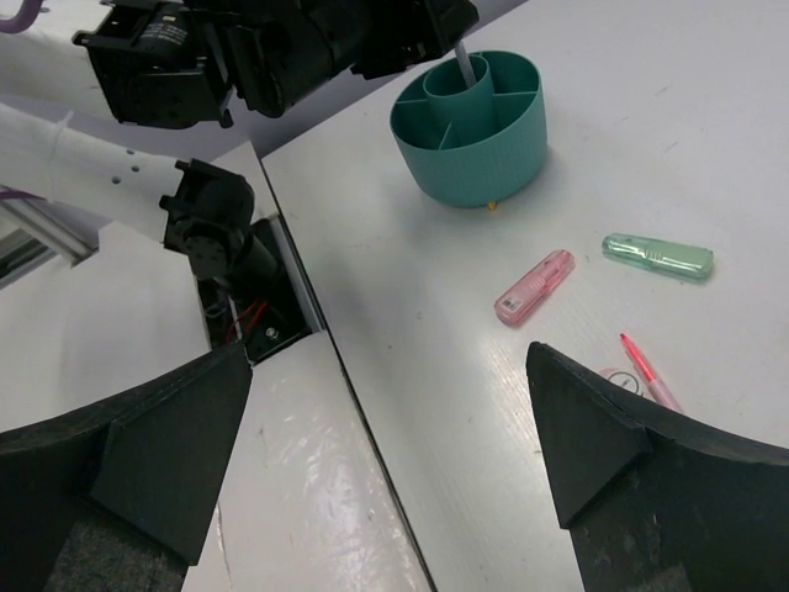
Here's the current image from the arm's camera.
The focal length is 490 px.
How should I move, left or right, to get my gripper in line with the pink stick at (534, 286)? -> right
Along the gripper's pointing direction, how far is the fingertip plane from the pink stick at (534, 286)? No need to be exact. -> about 0.19 meters
